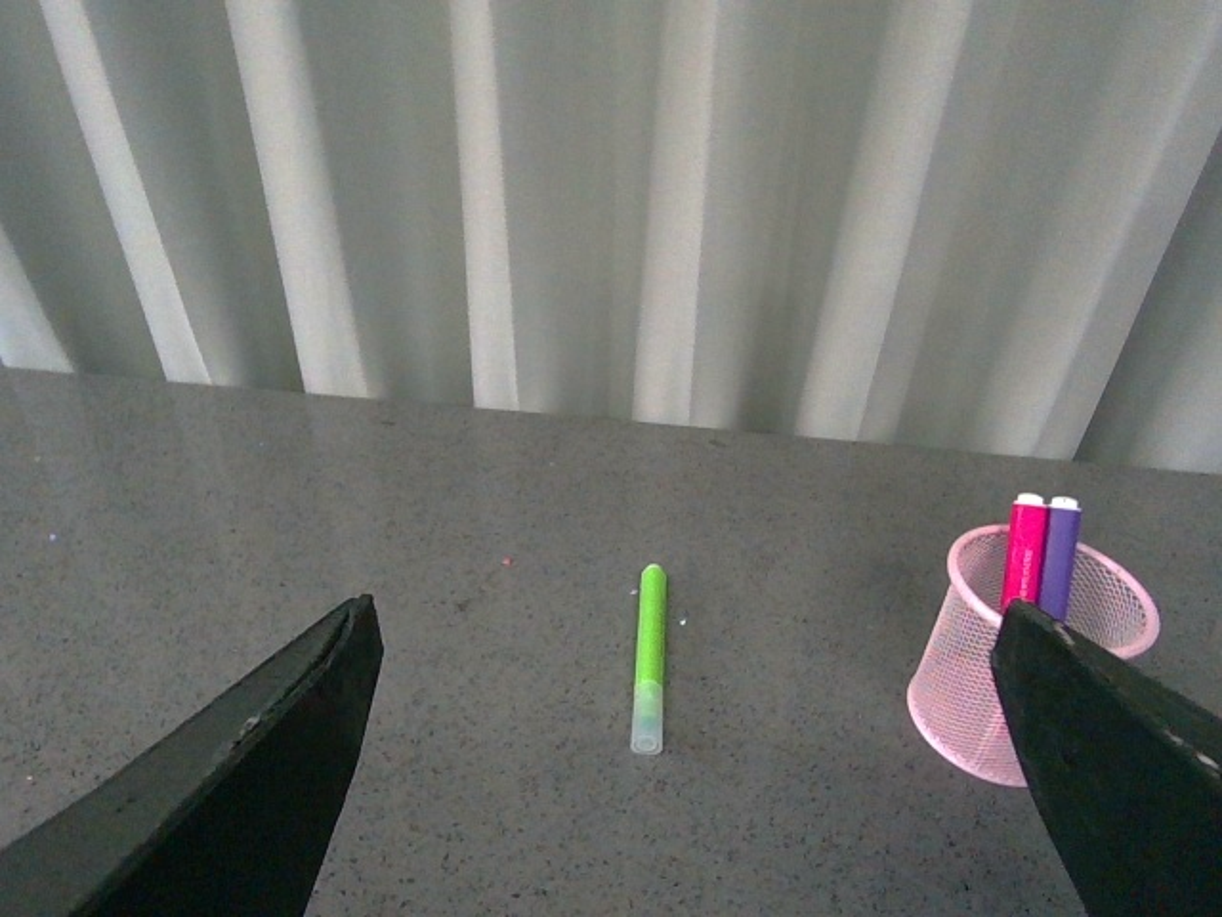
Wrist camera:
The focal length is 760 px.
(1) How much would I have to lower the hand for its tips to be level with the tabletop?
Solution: ~9.8 inches
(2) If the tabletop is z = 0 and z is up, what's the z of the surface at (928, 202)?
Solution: ~8.2 inches
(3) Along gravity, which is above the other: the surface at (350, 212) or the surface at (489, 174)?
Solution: the surface at (489, 174)
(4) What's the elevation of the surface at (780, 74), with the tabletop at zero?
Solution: ~11.2 inches
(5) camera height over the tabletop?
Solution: ~12.6 inches
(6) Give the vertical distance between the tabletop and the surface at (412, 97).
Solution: ~9.9 inches
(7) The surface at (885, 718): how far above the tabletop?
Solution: ~0.0 inches
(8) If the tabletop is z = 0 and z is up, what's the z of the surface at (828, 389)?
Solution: ~1.9 inches
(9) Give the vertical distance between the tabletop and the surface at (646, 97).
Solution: ~10.4 inches
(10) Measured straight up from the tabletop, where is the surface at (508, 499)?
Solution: ~0.0 inches
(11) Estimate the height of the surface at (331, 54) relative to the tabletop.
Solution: ~11.0 inches
